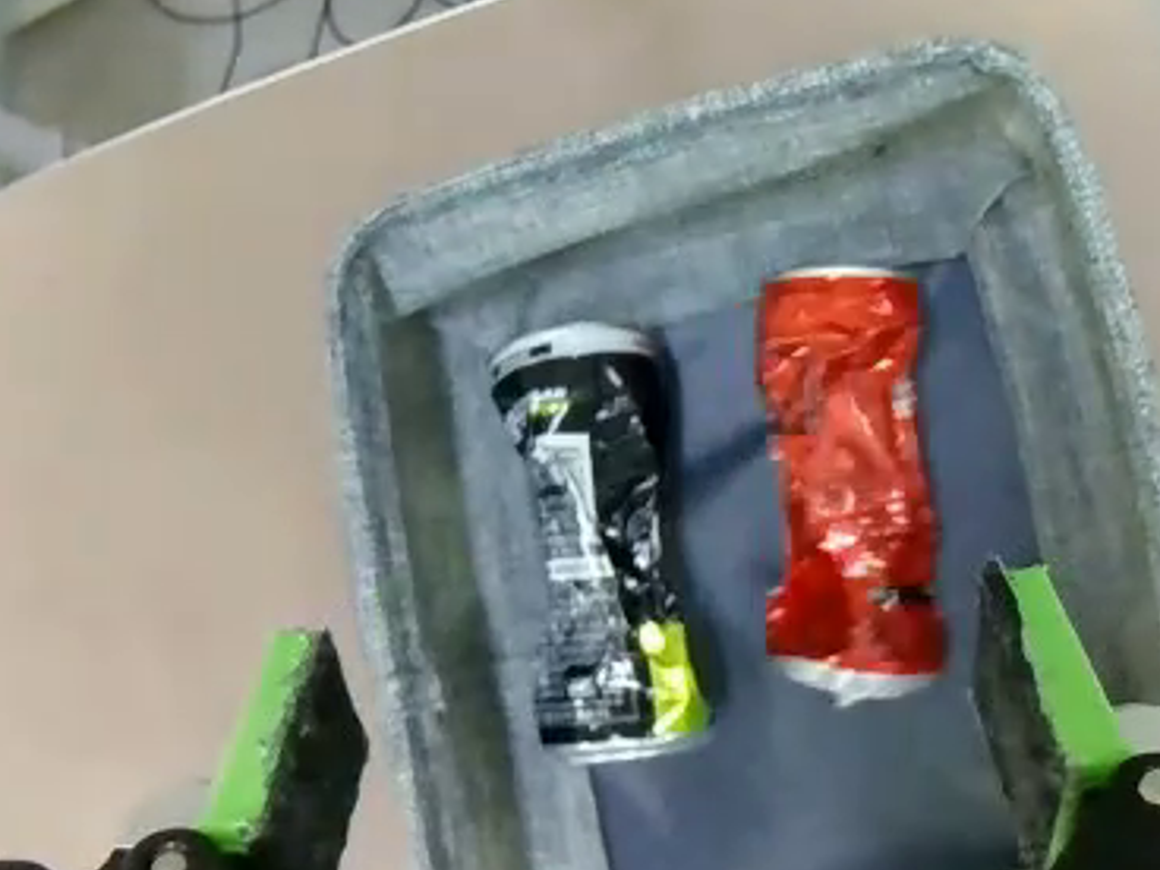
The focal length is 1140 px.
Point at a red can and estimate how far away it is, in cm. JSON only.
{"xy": [852, 474], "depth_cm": 32.6}
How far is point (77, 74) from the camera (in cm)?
165.1
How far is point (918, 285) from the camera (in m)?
0.364
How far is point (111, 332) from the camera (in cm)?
46.0
